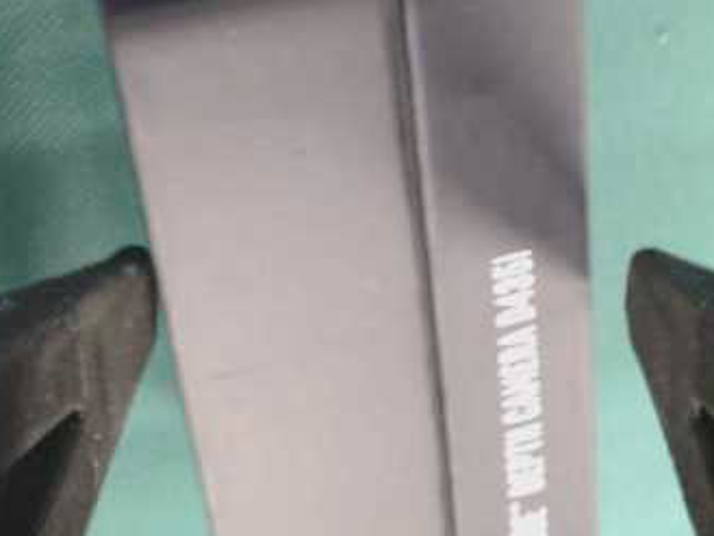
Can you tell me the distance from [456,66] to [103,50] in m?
0.10

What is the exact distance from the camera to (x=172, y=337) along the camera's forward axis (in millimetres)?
162

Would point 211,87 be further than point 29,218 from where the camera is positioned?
No

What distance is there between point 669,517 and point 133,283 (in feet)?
0.64

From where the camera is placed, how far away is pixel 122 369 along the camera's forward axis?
0.16 meters

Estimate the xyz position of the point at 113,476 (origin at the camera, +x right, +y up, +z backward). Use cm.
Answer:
(-4.8, -4.1, -27.6)

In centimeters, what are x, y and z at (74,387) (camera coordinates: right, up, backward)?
(-2.9, -1.2, -14.1)

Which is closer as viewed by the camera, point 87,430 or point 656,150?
point 87,430

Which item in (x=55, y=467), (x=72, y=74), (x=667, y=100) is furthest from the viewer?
(x=667, y=100)

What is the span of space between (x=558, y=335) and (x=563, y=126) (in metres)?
0.03

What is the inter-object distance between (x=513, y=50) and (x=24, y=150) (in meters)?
0.11

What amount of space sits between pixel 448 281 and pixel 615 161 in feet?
0.36

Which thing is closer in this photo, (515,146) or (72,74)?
(515,146)

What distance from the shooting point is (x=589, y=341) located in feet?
0.57

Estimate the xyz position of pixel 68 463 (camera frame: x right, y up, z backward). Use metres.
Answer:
(-0.029, -0.020, -0.142)

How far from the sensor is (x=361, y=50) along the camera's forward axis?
14.7 centimetres

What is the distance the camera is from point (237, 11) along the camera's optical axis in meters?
0.14

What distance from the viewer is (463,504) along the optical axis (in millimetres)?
182

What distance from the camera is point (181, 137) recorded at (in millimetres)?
148

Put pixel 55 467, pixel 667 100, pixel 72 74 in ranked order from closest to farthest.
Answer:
pixel 55 467, pixel 72 74, pixel 667 100

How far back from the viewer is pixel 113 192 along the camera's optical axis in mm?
243

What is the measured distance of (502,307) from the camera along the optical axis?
0.17m
